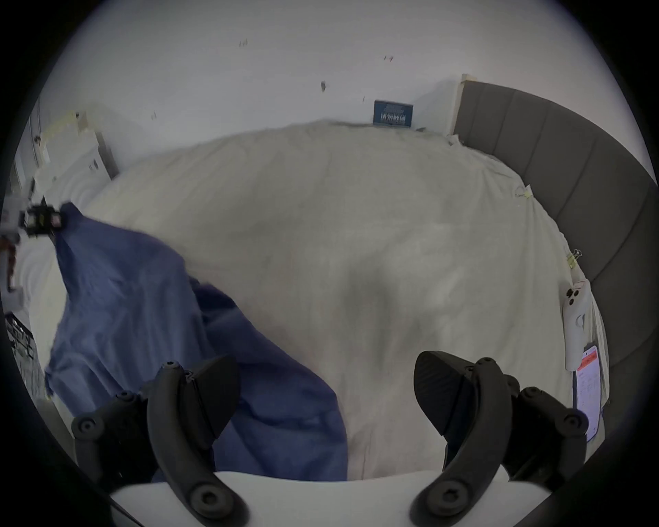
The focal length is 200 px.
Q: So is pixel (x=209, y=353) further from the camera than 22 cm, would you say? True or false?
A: False.
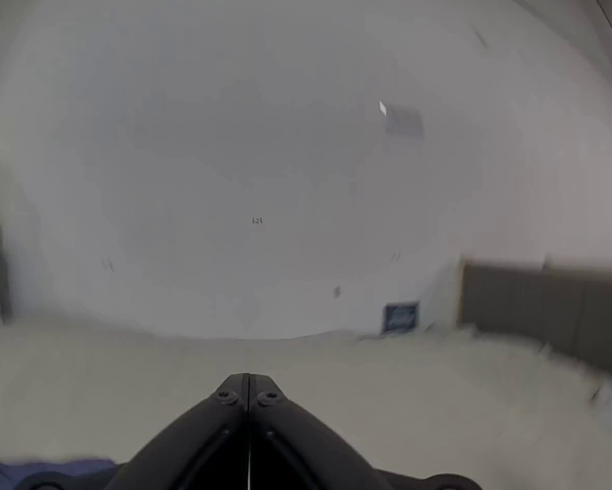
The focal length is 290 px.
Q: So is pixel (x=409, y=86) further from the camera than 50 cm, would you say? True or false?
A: True.
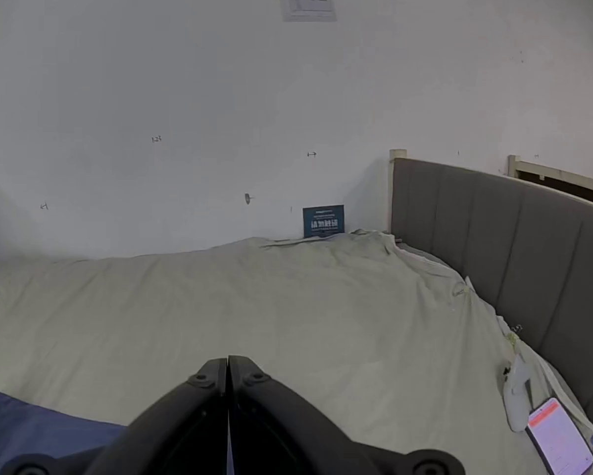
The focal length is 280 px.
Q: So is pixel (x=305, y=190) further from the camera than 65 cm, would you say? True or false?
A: True.
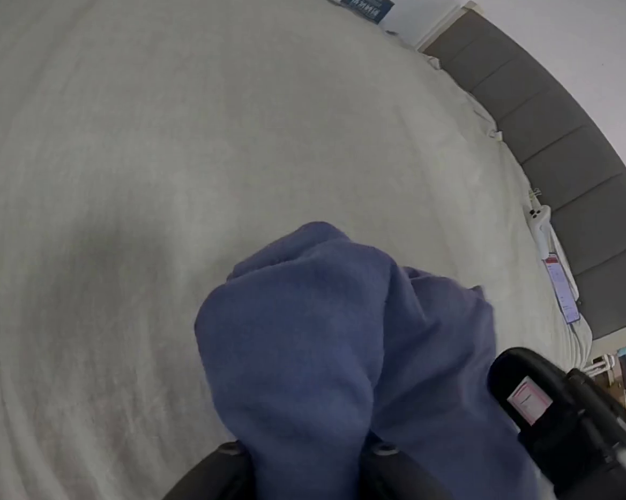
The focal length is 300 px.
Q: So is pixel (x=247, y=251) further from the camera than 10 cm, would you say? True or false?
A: True.
